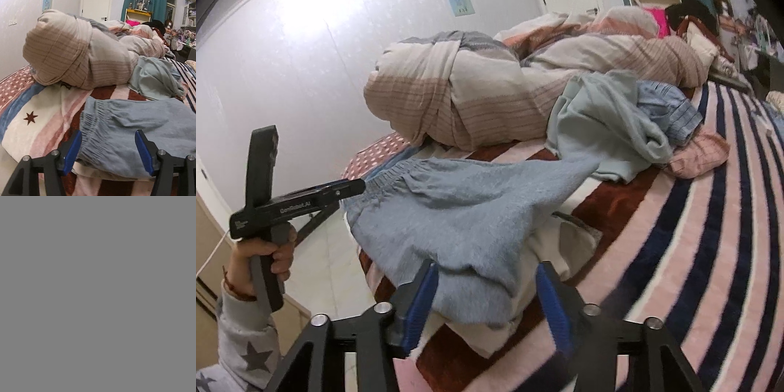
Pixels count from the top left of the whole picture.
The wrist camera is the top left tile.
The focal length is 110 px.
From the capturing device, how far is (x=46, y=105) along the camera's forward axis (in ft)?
1.103

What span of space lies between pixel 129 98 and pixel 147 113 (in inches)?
6.70

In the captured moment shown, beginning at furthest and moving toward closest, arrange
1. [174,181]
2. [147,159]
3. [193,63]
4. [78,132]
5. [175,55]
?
[175,55] > [193,63] > [174,181] > [78,132] > [147,159]

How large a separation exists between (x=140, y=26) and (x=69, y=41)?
68.3cm

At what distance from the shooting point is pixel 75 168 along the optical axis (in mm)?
175

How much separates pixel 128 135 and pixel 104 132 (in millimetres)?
45

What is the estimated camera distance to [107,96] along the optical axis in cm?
38.2

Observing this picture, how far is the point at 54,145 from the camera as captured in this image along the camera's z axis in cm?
22.8

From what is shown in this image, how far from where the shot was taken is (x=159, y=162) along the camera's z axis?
58mm

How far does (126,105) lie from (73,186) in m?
0.223

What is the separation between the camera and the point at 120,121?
7.44 inches

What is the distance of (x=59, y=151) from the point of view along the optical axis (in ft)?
0.248

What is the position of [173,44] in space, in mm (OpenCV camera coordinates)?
(1537, -1174, 1621)

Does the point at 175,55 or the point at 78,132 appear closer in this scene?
the point at 78,132

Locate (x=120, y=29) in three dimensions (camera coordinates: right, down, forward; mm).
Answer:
(127, -429, 560)

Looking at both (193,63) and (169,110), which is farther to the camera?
(193,63)

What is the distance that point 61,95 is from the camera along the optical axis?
369mm

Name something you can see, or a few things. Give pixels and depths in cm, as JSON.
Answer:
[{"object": "elastic waistband", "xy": [92, 118], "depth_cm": 17.1}, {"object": "bed", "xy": [27, 106], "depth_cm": 31.9}, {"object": "rolled striped duvet", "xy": [67, 52], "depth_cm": 27.2}]
